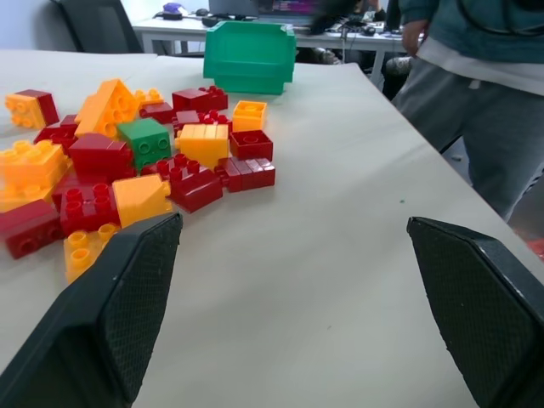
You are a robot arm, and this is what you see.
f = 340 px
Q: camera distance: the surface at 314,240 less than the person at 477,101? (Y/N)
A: Y
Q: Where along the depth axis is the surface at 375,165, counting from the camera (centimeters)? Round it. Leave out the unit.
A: 33
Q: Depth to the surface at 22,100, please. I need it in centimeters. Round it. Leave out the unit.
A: 34
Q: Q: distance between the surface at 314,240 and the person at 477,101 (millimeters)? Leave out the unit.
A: 790
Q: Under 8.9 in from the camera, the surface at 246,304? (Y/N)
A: Y
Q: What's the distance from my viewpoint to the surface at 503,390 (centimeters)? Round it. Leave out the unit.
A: 6
